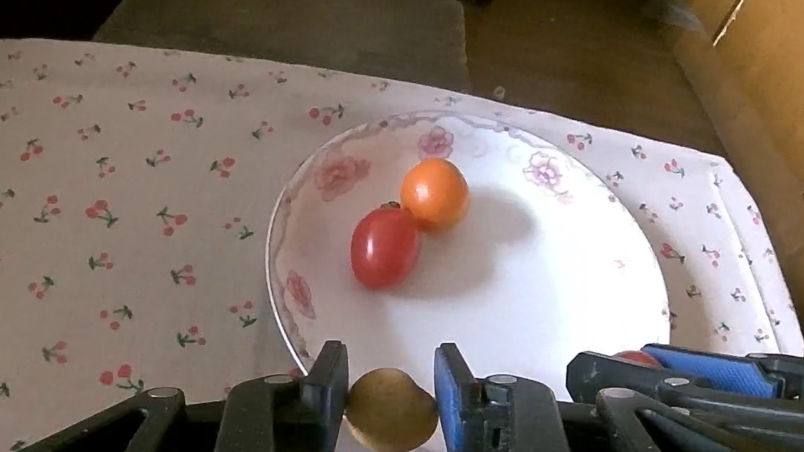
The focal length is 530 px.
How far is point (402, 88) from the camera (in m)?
0.329
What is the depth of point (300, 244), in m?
0.224
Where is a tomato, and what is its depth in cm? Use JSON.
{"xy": [388, 242], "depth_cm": 22.6}
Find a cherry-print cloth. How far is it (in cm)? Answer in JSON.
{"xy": [55, 251], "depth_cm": 21.6}
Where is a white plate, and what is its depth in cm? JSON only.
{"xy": [549, 270], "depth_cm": 26.7}
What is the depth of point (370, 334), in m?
0.226
